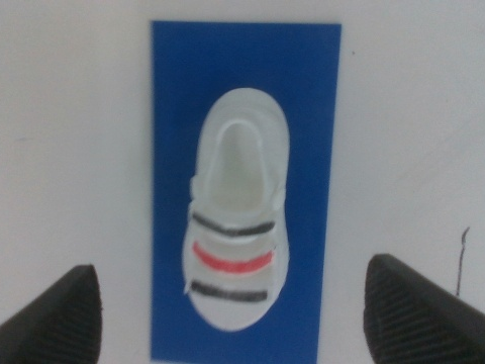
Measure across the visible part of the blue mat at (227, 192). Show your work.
Physical span ~ 9.5 cm
Opposite edges: (153, 192), (328, 193)
Span in the image = sqrt((328 - 153)**2 + (193 - 192)**2) = 175 px
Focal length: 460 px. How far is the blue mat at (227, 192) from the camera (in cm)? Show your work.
Distance from the camera = focal length * physical span / span in the image = 460 * 9.5 / 175 = 25.0 cm
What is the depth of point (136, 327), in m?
0.27
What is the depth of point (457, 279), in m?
0.24
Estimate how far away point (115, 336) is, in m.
0.27
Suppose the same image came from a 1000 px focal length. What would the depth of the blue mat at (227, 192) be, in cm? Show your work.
Distance from the camera = focal length * physical span / span in the image = 1000 * 9.5 / 175 = 54.3 cm
